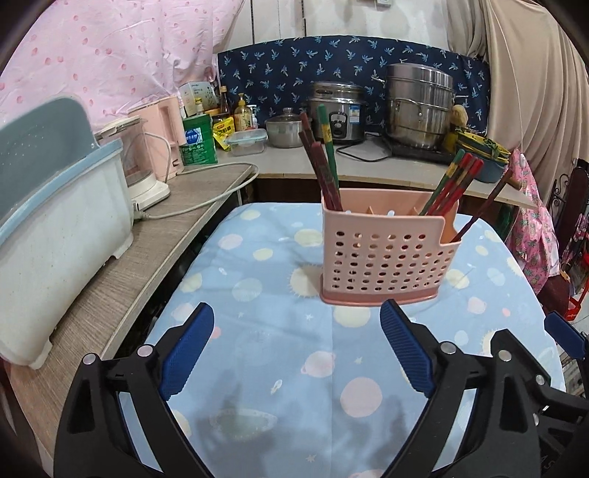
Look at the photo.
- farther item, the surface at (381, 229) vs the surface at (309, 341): the surface at (309, 341)
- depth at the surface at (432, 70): 50.2 cm
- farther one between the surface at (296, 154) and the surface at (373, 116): the surface at (373, 116)
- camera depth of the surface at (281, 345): 26.0 cm
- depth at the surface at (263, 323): 28.7 cm
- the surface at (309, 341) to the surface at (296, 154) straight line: 65.8 cm
